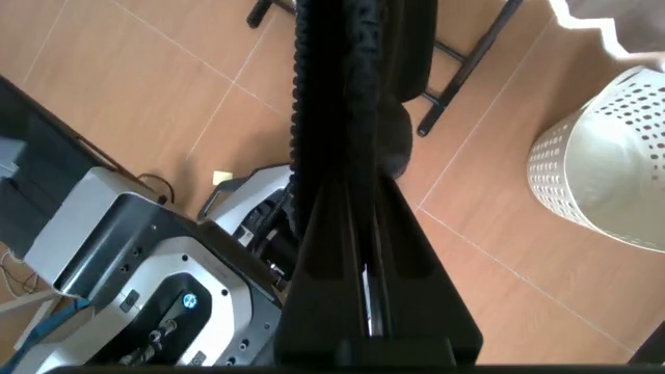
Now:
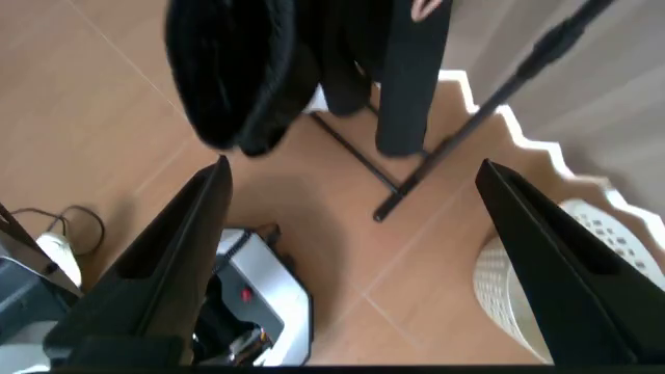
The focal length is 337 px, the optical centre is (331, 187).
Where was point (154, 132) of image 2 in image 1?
[192, 92]
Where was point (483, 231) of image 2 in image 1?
[534, 125]
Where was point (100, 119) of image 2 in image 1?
[141, 91]
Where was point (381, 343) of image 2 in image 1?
[442, 249]
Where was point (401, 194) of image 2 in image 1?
[443, 105]
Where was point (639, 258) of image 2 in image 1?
out of view
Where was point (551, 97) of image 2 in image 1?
out of view
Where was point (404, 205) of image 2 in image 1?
[447, 114]
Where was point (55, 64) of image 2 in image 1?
[88, 47]
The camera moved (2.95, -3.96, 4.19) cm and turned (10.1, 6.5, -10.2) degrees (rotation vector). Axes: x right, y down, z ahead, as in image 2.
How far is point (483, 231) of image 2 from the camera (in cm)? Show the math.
In image 1: (534, 125)
Lens distortion: small
With the camera's turn undone = (534, 125) rotated by (-10.1, -6.5, 10.2) degrees = (486, 218)
Disparity in y = 218 − 231 = -13 px
Pixels from centre = 218 − 187 = 31 px
Depth = (focal length × move down − pixels from centre × move ahead) / disparity = (337 × (-3.96) − 31 × 4.19) / (-13) = (-1334.52 − 129.89) / (-13) = -1464.41 / (-13) = 112.6 cm
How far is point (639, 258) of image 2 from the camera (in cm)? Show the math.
In image 1: out of view, so can't triangulate
Estimated depth ≈ 84.5 cm
